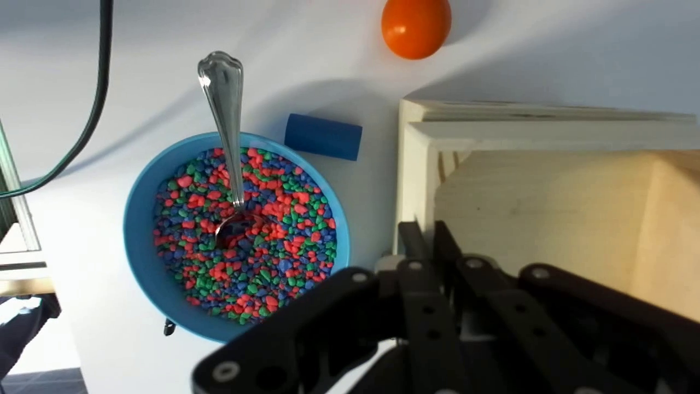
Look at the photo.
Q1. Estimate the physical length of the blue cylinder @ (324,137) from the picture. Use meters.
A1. ~0.061 m

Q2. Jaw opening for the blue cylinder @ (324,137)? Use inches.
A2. ~1.2 in

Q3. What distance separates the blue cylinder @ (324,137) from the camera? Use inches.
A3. ~12.6 in

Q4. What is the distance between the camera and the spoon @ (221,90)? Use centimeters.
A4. ~22.8 cm

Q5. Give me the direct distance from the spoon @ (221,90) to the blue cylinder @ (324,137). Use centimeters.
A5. ~10.7 cm

